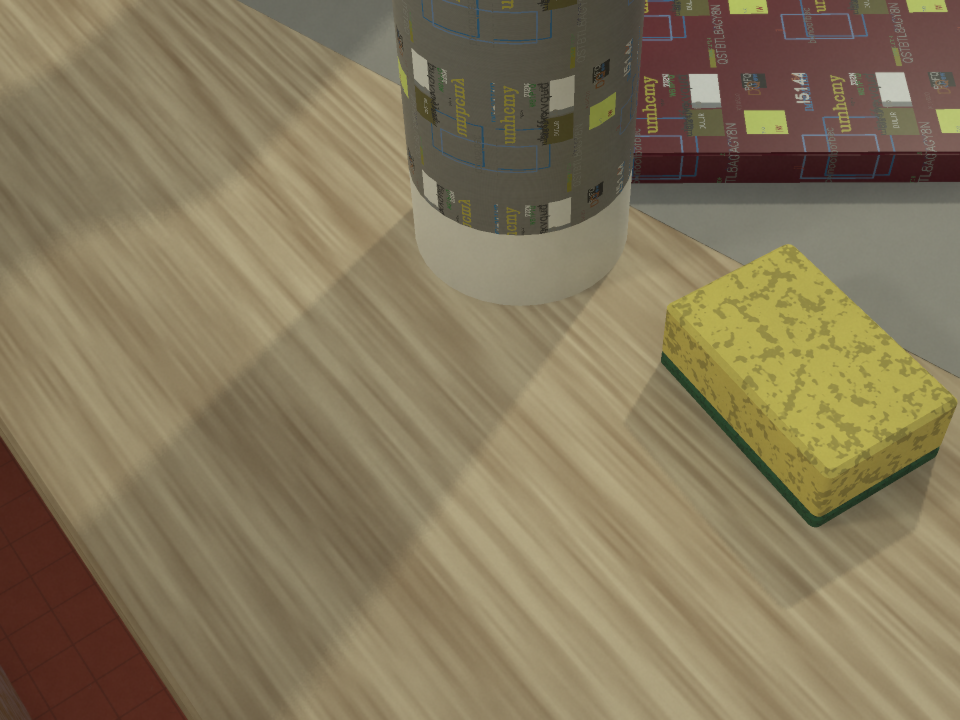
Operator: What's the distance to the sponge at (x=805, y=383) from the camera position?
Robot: 0.471m
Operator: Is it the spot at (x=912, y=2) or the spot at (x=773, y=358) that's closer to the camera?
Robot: the spot at (x=773, y=358)
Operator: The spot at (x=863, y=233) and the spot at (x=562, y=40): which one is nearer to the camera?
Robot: the spot at (x=562, y=40)
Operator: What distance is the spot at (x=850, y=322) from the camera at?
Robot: 0.487m
